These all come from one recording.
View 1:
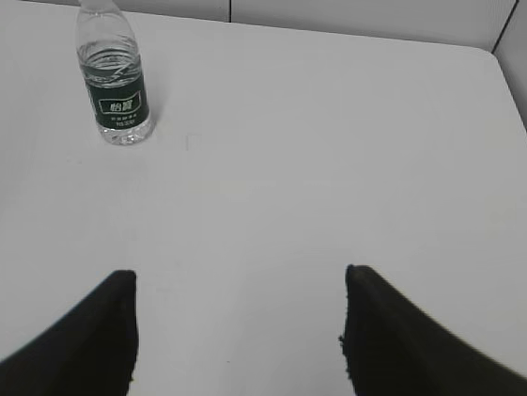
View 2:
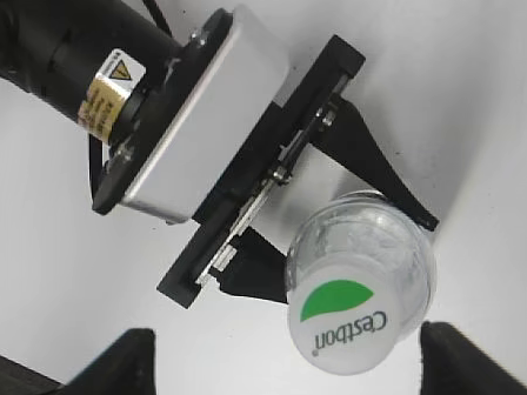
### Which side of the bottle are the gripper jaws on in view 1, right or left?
Right.

